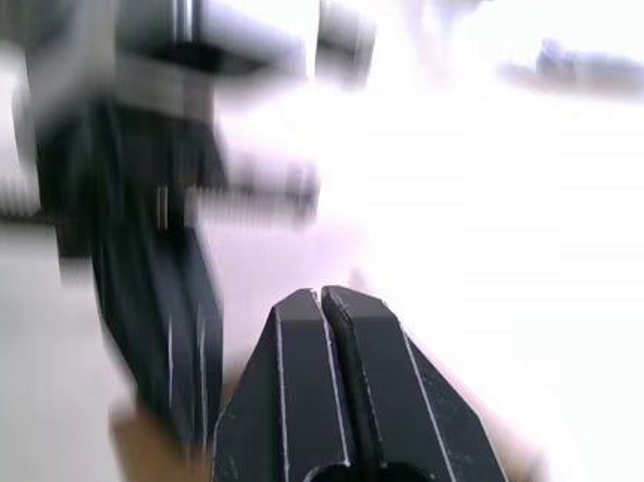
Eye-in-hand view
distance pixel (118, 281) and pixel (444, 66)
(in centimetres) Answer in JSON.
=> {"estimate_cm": 39.2}
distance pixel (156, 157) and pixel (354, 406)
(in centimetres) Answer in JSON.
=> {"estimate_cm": 11.6}
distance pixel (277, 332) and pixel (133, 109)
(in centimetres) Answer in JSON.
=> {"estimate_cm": 10.7}
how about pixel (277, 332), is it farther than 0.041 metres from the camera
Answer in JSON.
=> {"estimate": true}
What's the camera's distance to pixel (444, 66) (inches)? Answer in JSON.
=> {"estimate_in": 19.0}
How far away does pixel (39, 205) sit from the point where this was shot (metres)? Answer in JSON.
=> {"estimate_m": 0.180}
